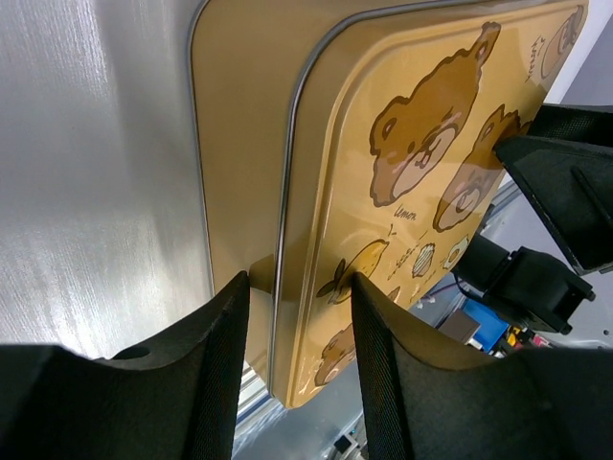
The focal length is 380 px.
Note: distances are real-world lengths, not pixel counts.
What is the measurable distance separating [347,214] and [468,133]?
7.4cm

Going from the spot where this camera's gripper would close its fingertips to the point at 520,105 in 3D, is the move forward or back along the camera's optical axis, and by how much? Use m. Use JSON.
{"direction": "forward", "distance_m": 0.034}

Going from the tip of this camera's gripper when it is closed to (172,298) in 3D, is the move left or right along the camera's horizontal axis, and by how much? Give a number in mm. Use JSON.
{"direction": "left", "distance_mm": 56}

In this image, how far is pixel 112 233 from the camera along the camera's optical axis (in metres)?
0.12

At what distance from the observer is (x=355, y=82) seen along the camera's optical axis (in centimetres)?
8.3

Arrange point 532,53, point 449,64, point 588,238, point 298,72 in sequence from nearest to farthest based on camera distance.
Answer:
point 298,72 < point 449,64 < point 532,53 < point 588,238

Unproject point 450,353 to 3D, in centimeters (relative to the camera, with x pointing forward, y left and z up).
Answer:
(7.0, -2.7, -2.3)

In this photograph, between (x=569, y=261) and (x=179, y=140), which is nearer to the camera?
(x=179, y=140)

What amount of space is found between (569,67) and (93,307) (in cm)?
56.4

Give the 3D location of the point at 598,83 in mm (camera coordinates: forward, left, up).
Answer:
(574, -449, 229)

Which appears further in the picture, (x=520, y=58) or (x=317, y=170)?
(x=520, y=58)

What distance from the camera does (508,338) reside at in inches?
40.77

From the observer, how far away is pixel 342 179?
0.10 meters

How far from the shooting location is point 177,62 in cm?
11.1

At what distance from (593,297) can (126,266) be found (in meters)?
0.46

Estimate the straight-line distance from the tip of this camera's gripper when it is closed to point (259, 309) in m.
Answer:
0.02

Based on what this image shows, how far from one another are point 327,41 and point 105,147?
0.227 ft

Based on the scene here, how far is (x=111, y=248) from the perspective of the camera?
12.8cm

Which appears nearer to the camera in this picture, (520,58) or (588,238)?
(520,58)

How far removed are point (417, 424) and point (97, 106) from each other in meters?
0.11

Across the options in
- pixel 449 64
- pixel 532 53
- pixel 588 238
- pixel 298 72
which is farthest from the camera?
pixel 588 238

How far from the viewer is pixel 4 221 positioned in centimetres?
9.9

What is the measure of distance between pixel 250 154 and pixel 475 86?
8.2 cm

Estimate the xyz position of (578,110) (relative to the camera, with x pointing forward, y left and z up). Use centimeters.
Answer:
(21.9, -16.0, 7.2)

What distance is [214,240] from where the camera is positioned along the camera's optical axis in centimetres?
15.7

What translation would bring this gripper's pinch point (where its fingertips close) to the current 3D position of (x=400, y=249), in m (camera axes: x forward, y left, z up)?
(0.017, -0.044, 0.010)

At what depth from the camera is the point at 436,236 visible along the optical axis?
7.75 inches
